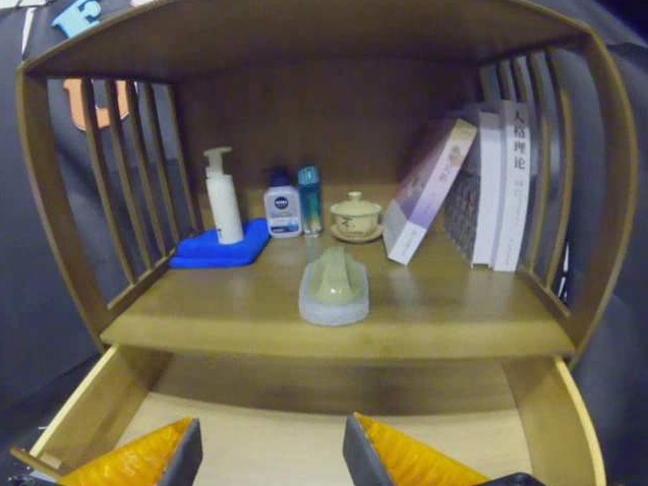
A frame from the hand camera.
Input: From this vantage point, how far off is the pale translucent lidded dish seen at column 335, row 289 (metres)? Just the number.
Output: 0.321
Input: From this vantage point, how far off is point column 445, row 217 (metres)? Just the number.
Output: 0.566
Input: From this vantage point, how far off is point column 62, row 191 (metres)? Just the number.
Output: 0.267
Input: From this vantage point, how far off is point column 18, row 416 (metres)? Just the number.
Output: 0.579
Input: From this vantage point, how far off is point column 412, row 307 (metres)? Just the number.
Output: 0.347
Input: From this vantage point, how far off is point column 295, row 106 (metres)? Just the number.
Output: 0.513
